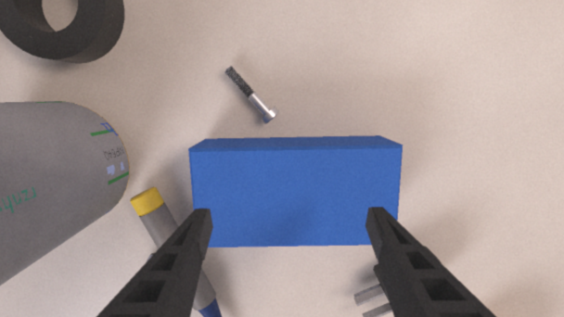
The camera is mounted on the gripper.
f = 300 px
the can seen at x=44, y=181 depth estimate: 11.4 centimetres.
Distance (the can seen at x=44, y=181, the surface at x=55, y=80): 8.8 centimetres.
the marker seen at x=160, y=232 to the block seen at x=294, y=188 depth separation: 2.7 centimetres.
